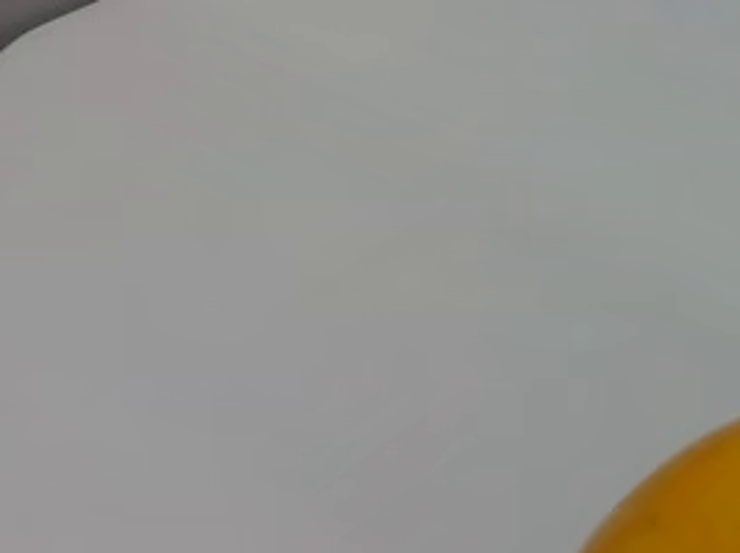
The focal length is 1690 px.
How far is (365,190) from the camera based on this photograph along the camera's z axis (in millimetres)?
495

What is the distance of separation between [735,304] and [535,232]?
5.9 centimetres

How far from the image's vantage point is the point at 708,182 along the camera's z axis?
1.611 ft

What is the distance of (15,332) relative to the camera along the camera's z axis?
0.450 m

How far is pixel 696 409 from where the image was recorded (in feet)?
1.364

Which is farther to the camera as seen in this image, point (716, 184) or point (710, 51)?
point (710, 51)

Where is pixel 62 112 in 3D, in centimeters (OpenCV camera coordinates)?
(-9.8, -5.3, 53.7)

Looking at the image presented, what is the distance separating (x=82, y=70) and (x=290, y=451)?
20.0cm

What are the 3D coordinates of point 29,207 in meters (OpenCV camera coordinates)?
(-0.101, -0.020, 0.496)

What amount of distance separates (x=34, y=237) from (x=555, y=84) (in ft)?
0.561

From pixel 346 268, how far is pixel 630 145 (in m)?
0.100

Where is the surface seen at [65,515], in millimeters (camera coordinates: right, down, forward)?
(-71, 56, 395)

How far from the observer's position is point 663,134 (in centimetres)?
51.0

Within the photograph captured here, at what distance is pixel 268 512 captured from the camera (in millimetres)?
394

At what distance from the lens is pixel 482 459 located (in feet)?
1.329

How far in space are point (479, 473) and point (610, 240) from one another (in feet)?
0.321

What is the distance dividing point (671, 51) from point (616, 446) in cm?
18.5

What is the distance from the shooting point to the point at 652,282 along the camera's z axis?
1.492 ft

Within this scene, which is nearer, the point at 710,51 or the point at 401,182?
the point at 401,182

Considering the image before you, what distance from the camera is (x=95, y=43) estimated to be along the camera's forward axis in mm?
572
